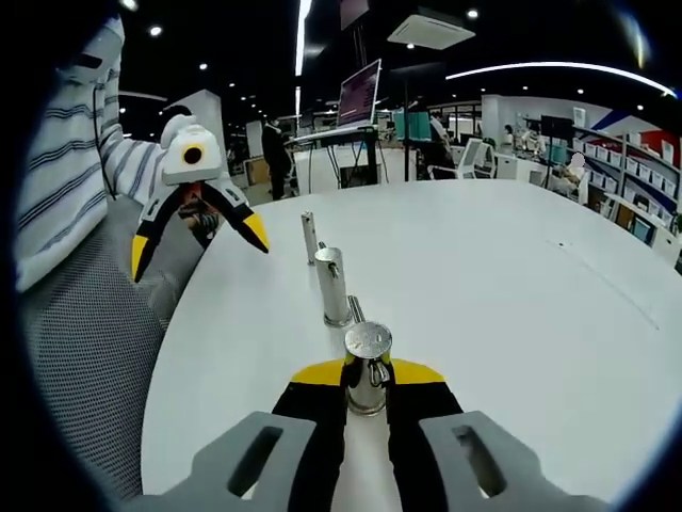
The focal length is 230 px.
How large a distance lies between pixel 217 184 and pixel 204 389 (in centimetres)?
23.4

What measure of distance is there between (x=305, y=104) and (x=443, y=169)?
4.193 m

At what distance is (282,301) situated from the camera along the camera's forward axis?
212mm

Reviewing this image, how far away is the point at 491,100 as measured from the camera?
3.780m

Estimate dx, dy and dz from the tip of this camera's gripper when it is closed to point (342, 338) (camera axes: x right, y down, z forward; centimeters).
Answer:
(-1.4, -0.1, 4.4)

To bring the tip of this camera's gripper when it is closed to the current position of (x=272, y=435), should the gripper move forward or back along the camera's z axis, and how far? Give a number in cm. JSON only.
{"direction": "back", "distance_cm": 7.5}

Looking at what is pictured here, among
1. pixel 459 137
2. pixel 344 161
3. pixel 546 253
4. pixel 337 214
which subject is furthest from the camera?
pixel 459 137

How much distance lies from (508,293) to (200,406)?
0.290 m

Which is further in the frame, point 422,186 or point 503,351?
point 422,186

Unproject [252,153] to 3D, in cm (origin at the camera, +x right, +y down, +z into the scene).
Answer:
(-252.1, -263.3, 464.5)

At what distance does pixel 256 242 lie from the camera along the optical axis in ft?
0.780

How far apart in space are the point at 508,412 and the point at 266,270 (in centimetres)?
28.0

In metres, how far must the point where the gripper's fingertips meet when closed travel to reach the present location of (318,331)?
0.062

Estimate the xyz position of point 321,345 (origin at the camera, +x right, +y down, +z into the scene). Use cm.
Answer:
(-2.6, 6.4, 16.4)

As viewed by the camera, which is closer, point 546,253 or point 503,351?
point 503,351

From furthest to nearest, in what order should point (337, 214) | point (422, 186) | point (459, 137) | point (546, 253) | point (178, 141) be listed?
point (459, 137) > point (422, 186) > point (337, 214) > point (546, 253) > point (178, 141)

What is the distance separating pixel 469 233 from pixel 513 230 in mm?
97

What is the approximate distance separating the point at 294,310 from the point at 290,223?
9.44 inches

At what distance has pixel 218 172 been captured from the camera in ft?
0.760

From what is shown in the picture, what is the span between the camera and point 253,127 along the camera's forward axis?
14.398 ft

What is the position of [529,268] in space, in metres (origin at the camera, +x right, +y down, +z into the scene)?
(0.220, 0.009, 0.225)

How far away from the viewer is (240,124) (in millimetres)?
4180

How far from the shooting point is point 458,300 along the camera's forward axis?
0.195m

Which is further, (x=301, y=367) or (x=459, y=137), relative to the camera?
(x=459, y=137)

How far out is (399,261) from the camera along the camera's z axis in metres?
0.261

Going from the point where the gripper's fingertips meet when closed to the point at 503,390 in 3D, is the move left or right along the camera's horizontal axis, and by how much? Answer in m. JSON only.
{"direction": "right", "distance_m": 0.096}

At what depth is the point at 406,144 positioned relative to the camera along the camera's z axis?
1.631 m
